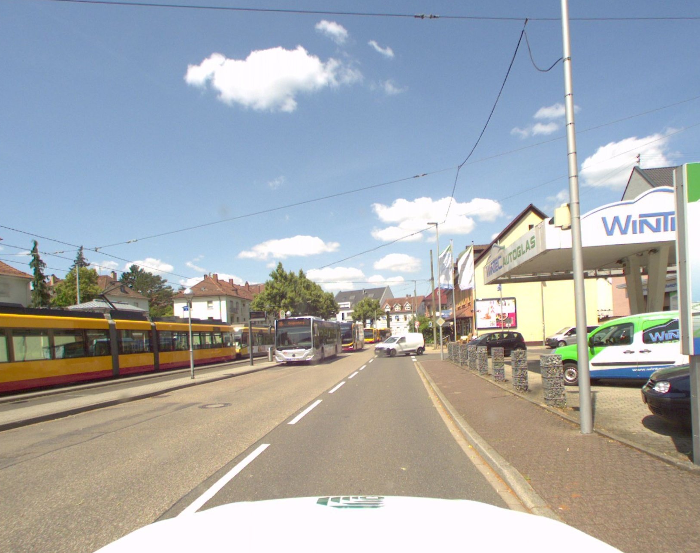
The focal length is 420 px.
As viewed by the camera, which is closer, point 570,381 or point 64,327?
point 570,381

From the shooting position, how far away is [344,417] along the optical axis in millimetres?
7596

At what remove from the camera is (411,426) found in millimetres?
6794

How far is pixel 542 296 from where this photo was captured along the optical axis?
39.0 meters

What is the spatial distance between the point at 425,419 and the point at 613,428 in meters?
2.91

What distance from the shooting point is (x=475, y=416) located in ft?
23.4

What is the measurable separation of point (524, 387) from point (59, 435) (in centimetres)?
971

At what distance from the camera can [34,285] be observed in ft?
156

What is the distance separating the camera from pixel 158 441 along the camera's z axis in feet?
19.8

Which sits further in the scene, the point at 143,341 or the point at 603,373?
the point at 143,341

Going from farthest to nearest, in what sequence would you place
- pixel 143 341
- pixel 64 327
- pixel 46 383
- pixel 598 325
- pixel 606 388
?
pixel 143 341 → pixel 64 327 → pixel 46 383 → pixel 598 325 → pixel 606 388

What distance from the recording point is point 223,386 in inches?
537

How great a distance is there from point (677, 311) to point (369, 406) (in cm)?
593

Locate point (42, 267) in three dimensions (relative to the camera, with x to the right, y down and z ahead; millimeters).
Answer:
(-35975, -900, 48802)

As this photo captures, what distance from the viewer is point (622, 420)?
246 inches

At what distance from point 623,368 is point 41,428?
12.7 meters

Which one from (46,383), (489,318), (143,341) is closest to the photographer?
(46,383)

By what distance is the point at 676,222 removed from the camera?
4420 mm

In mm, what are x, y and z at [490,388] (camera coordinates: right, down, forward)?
(3731, 2953, 10776)

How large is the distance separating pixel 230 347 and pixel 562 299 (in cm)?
3007

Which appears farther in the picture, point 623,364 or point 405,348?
point 405,348

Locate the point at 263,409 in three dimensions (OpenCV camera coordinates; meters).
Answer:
(-1.89, 2.86, 8.70)

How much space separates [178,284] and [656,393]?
24.3 m
